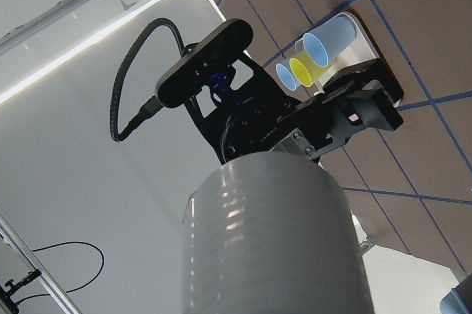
Query: Depth estimate for the light blue cup at [327, 40], please. Report lengths in centimetres. Use a full sentence.
Result: The estimated depth of the light blue cup at [327, 40] from the camera is 89.3 cm.
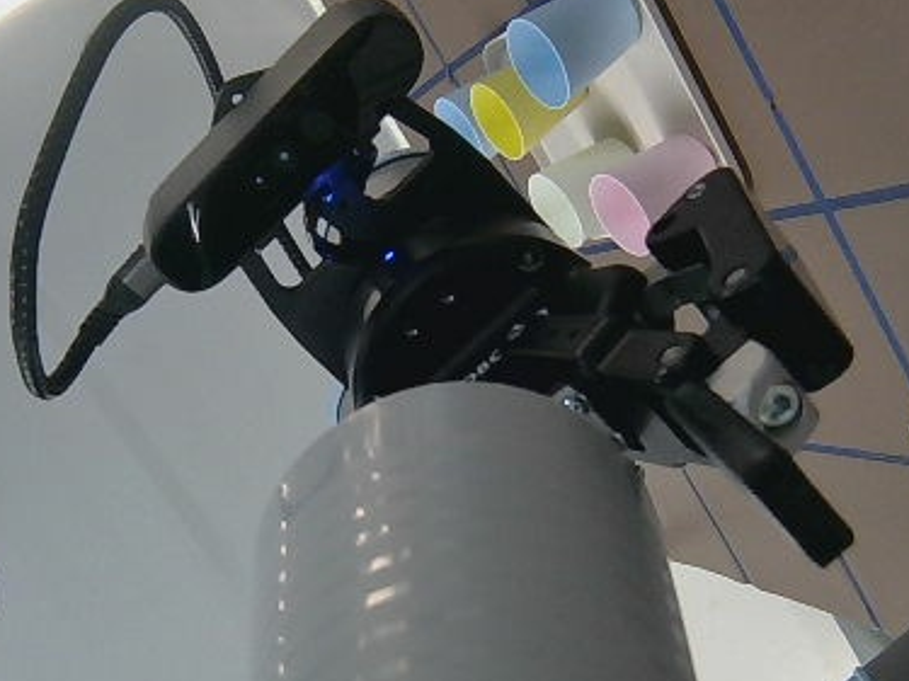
Query: Depth estimate for the light blue cup at [566, 42], please. Report lengths in centimetres. Use a full sentence.
Result: The estimated depth of the light blue cup at [566, 42] from the camera is 84.8 cm.
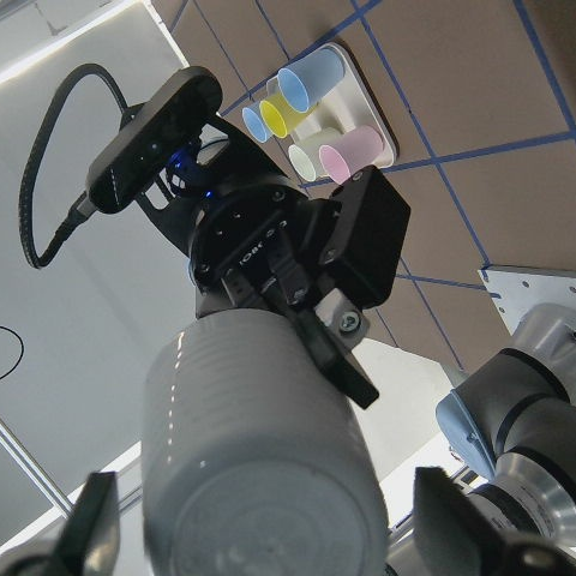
Query: Depth estimate for the pale pink cup at [343, 156], please. Report lengths in centimetres. Use a full sentence.
Result: The estimated depth of the pale pink cup at [343, 156] from the camera is 87.9 cm.
